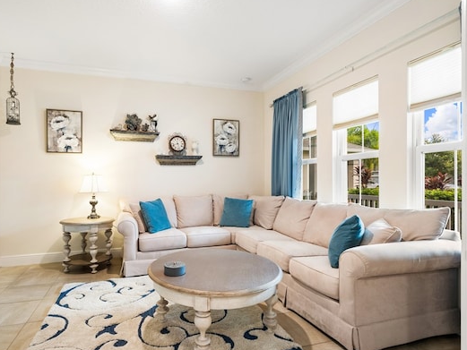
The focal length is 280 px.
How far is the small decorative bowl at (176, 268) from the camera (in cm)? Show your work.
Edge pixels: (163, 269), (186, 269)
Physical span ≈ 15.8 cm
Span in the image = 186 - 163 = 23 px
Distance = focal length · physical span / span in the image = 280 · 15.8 / 23 = 192.3 cm
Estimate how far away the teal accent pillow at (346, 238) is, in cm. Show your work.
Edge pixels: (362, 222), (328, 257)
Physical span ≈ 37.4 cm
Span in the image = √((362 - 328)² + (257 - 222)²) = 49 px
Distance = focal length · physical span / span in the image = 280 · 37.4 / 49 = 213.7 cm
